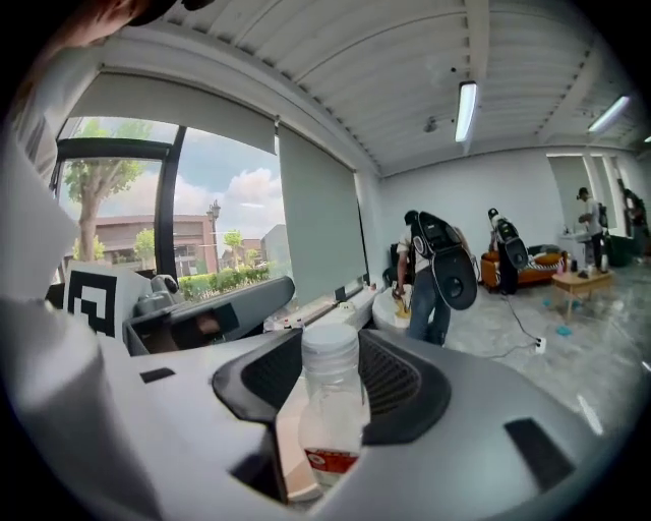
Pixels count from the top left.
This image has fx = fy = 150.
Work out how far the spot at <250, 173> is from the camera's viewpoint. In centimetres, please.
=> Around 105.8 cm.
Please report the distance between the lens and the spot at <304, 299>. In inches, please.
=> Around 53.9 in.
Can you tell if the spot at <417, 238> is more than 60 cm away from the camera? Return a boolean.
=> True
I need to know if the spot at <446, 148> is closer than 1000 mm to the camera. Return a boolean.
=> False
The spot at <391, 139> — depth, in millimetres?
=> Around 2173 mm.
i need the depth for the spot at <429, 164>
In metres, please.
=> Around 2.648 m.
